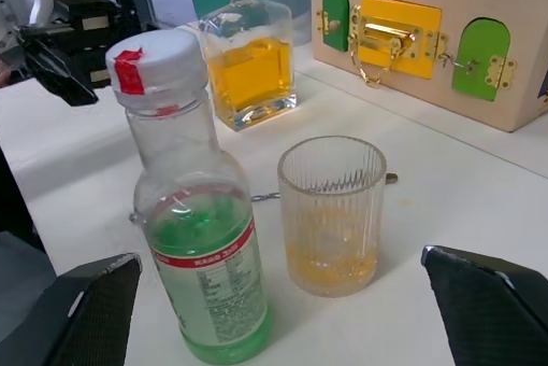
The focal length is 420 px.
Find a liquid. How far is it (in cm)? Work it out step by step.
Pixel: (250, 75)
Opposite edges: (212, 89), (292, 76)
Size in the image = sqrt((292 - 212)^2 + (89 - 76)^2) = 81 px
Real size: about 9.7 cm
Depth = focal length * real size / size in the image = 420 * 9.7 / 81 = 50.3 cm
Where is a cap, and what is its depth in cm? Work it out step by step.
Pixel: (158, 69)
Opposite edges: (111, 78), (203, 60)
Size in the image = sqrt((203 - 111)^2 + (78 - 60)^2) = 94 px
Real size: about 3.6 cm
Depth = focal length * real size / size in the image = 420 * 3.6 / 94 = 16.1 cm
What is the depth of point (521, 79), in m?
0.383
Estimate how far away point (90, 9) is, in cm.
30.2
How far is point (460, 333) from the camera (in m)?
0.087
